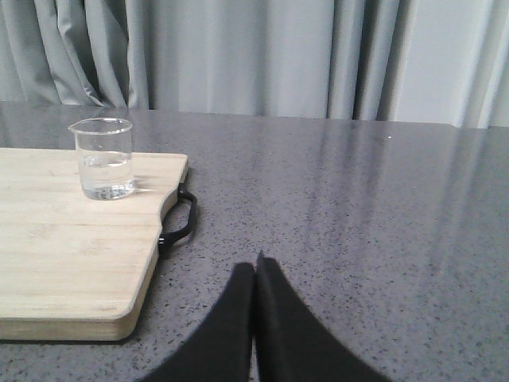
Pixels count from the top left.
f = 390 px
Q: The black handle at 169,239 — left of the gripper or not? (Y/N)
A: Y
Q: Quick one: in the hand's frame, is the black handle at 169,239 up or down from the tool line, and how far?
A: down: 72 mm
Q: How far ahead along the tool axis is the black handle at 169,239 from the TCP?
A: 162 mm
